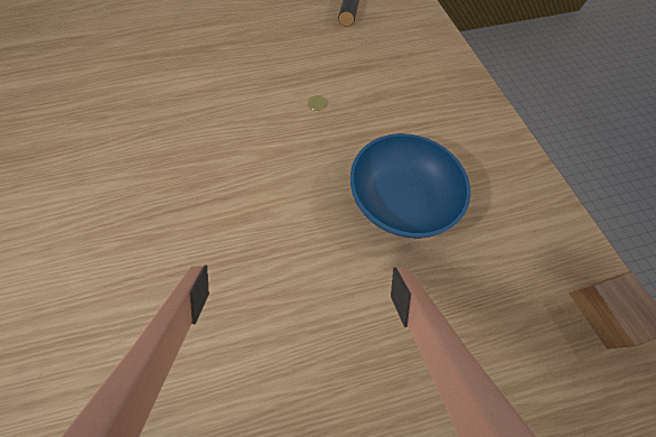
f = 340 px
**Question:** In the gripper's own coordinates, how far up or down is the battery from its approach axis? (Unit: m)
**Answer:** 0.189 up

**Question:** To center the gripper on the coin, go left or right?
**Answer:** right

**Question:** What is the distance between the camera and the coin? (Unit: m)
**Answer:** 0.367

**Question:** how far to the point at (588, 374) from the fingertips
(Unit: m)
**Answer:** 0.245

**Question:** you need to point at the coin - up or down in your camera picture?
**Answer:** up

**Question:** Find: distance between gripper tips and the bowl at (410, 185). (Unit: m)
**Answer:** 0.198

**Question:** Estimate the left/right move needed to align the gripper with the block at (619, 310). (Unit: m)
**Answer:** 0.225 to the right

